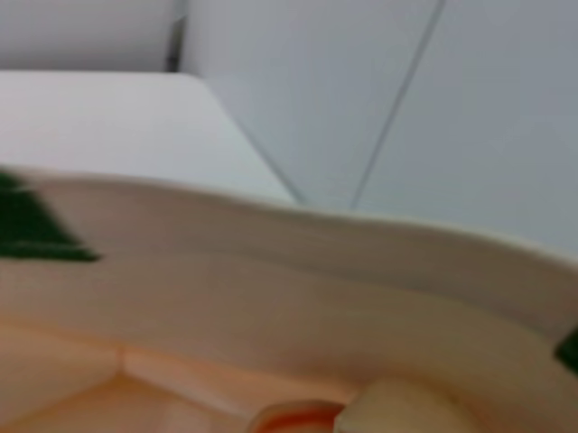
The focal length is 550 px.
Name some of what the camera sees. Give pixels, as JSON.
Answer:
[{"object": "bag", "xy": [271, 299]}, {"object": "pastry", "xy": [396, 409]}]

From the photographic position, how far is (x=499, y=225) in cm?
31.8
